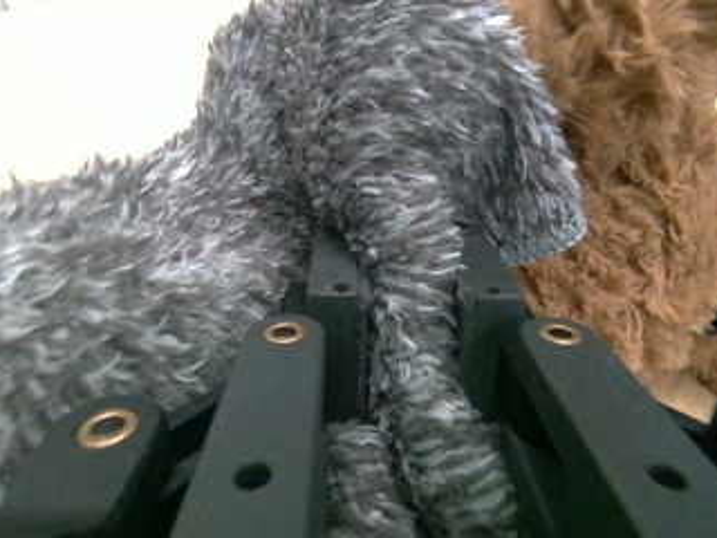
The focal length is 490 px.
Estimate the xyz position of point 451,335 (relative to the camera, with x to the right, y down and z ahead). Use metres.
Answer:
(0.017, 0.012, 0.088)

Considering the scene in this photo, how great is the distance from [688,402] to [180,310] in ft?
0.699

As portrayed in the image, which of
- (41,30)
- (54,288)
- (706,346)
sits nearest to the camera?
(54,288)

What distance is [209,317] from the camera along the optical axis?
88mm

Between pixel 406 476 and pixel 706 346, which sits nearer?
pixel 406 476

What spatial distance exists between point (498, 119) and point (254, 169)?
0.051 metres

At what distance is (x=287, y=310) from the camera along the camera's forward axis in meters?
0.091

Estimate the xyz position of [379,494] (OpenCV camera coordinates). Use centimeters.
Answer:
(0.4, 3.9, 8.3)

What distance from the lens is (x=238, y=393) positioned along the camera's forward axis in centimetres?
6.4

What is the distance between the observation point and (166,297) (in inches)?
3.38

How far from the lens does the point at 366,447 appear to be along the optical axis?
0.086m

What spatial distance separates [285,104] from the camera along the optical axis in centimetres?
9.9

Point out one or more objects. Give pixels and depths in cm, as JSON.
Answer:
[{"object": "bear", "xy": [664, 191], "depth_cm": 13.6}, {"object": "grey cloth", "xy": [399, 337], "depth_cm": 8.6}]

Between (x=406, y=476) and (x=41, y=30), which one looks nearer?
(x=406, y=476)

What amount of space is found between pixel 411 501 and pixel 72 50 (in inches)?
13.04

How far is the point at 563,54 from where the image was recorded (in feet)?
0.396

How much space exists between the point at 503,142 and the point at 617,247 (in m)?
0.066

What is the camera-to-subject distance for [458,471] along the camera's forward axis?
0.079m
